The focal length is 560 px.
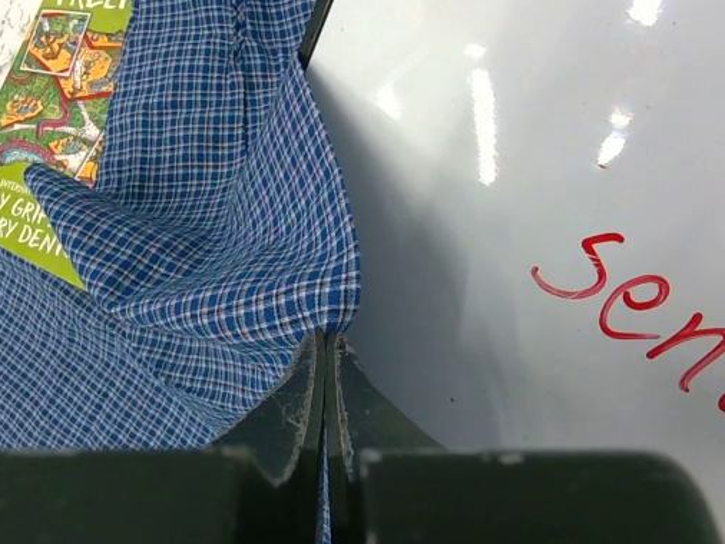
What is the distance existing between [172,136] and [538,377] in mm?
201

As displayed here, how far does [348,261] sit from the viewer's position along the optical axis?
0.163 meters

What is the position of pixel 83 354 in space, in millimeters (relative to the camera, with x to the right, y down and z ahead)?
(-155, 46, 303)

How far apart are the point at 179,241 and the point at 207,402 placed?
0.083 meters

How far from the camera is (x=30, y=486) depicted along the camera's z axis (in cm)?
3.1

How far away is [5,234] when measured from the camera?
0.286m

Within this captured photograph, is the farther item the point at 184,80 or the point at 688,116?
the point at 184,80

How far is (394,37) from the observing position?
0.168 meters

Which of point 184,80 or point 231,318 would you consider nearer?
point 231,318

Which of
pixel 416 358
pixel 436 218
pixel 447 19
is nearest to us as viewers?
pixel 447 19

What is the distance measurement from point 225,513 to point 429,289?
6.42 inches

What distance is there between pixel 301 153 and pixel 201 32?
137 mm

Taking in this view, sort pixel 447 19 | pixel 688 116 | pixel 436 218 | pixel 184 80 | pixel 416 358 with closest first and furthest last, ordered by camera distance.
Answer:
pixel 688 116 < pixel 447 19 < pixel 436 218 < pixel 416 358 < pixel 184 80

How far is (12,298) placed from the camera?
1.042 feet

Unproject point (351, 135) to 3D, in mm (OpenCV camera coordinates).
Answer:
(-4, -46, 189)

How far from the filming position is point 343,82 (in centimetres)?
18.4

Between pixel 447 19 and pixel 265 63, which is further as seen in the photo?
pixel 265 63

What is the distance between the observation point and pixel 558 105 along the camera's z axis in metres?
0.149

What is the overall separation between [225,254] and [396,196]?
0.245ft

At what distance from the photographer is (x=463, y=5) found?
15.3 cm

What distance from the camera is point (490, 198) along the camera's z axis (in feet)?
0.551

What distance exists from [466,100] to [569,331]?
0.074m

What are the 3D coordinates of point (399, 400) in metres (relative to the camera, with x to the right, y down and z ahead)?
(0.014, 0.049, 0.216)
